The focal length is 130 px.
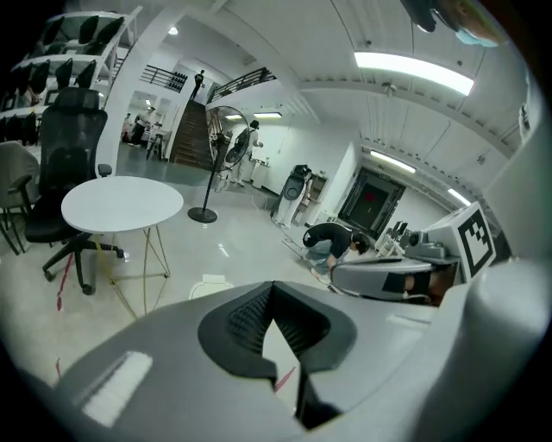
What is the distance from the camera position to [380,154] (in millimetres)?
2471

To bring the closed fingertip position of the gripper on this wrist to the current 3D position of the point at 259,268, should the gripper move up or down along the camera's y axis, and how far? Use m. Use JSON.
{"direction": "down", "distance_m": 0.444}

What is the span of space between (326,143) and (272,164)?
65.42 inches

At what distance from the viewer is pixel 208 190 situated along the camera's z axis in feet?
5.144

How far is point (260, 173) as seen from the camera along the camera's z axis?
3822mm

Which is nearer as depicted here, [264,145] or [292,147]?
[292,147]

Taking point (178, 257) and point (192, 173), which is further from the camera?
point (192, 173)

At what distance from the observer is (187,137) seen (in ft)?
9.673

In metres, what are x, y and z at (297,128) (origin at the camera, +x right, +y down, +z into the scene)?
(0.685, -2.643, 3.273)

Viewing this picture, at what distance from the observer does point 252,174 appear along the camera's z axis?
423.0cm

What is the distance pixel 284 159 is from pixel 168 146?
3.037m

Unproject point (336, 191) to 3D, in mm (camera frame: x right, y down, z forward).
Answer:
(1752, -802, 3399)

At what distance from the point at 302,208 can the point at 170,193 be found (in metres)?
2.667

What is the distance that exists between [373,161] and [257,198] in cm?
418.0

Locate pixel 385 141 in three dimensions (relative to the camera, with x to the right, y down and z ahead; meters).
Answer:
(2.823, -1.991, 2.389)

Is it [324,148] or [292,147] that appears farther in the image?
[292,147]

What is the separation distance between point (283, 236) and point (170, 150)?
10.726ft

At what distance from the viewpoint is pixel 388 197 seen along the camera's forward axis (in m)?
4.675

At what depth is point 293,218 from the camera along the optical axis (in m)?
3.105

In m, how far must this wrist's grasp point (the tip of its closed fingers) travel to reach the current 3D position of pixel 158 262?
1.175

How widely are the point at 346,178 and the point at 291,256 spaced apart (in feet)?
10.319

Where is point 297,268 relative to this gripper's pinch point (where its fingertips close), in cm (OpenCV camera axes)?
(28.5, 54.2, 142.5)

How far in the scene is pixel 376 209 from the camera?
500.7 cm

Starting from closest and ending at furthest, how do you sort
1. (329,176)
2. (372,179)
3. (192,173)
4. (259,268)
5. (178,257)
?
1. (178,257)
2. (259,268)
3. (192,173)
4. (329,176)
5. (372,179)

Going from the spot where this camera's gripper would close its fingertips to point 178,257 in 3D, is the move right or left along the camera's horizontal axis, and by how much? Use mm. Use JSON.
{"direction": "left", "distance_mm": 819}

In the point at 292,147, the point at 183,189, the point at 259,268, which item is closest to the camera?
the point at 259,268

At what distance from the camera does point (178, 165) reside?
2.602m
